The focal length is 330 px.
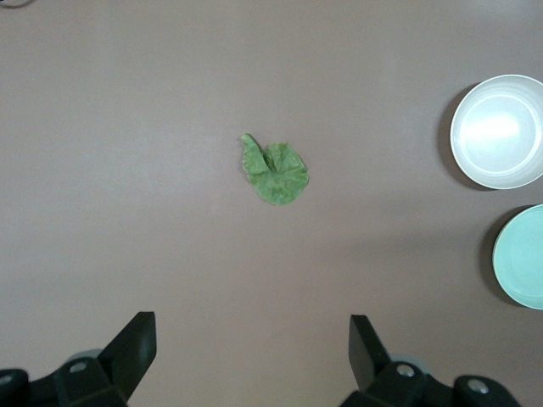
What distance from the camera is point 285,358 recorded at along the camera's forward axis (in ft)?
2.116

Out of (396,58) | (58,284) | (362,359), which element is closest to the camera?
(362,359)

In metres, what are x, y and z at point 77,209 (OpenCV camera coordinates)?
(-0.377, 0.005, 0.627)

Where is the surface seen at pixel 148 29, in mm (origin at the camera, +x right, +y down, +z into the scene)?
(-229, -323, 592)

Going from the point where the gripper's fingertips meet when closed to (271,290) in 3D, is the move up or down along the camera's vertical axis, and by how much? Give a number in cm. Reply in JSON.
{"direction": "down", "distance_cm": 9.8}

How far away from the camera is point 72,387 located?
0.310ft

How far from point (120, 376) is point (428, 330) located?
0.649 m

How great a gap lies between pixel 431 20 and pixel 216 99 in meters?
0.409

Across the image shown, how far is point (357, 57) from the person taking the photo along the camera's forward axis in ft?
1.933

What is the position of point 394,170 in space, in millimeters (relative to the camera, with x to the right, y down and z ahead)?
(222, -67, 608)

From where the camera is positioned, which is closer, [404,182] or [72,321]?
[404,182]

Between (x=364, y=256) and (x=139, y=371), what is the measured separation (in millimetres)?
540

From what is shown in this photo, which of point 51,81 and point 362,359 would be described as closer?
point 362,359

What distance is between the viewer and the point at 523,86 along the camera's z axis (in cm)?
57.9

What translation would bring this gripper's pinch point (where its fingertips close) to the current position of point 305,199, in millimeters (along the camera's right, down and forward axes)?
(68, -76, 452)

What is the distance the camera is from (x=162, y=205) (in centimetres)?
62.3

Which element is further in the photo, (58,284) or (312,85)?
(58,284)

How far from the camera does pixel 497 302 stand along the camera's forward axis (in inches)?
24.62

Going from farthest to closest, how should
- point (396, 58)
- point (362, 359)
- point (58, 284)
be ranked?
1. point (58, 284)
2. point (396, 58)
3. point (362, 359)

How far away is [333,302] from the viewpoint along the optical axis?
63.3 centimetres

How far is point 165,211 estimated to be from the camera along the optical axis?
62.4 centimetres

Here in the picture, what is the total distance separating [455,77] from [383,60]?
13.3cm

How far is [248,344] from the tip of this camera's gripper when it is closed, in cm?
52.5

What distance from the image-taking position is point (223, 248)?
628 mm

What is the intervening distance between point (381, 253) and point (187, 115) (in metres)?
0.445

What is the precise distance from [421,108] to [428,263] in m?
0.290

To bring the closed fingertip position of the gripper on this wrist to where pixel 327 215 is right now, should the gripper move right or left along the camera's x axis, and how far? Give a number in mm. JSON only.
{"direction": "right", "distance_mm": 110}
